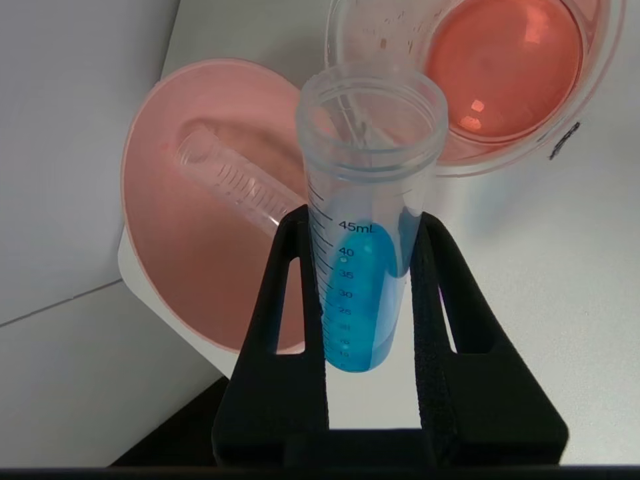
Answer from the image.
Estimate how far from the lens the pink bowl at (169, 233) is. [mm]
Around 267 mm
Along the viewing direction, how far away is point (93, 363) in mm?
Around 455 mm
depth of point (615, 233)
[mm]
Around 205 mm
